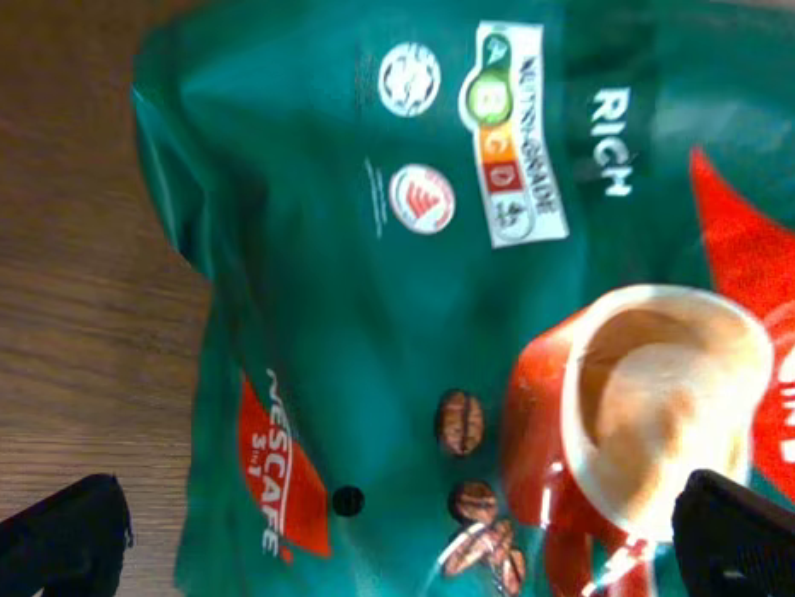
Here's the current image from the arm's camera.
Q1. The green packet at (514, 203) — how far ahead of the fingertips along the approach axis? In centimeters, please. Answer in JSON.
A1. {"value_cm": 4.3}

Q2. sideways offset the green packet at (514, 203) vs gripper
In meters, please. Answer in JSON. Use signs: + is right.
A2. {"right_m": 0.022}

